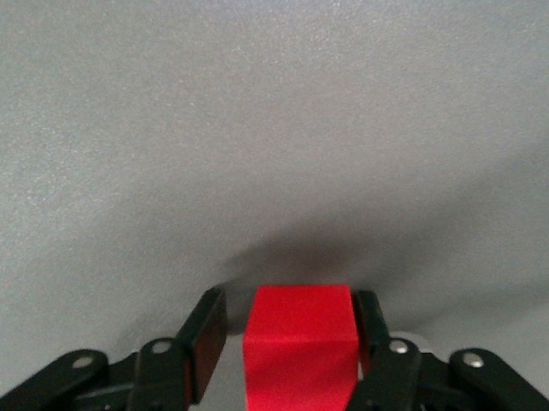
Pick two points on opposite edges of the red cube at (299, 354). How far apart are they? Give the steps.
Physical size ≈ 3.2 cm
Edge pixels: (244, 354), (357, 354)
Size in pixels = 357 - 244 = 113 px
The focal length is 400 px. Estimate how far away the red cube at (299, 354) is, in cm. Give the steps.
Distance = focal length × physical size / size in pixels = 400 × 3.2 / 113 = 11.3 cm
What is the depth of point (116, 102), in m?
0.137
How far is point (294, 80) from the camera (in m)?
0.137
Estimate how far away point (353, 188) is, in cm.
14.3
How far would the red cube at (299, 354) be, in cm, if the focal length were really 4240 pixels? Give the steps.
Distance = focal length × physical size / size in pixels = 4240 × 3.2 / 113 = 120.1 cm
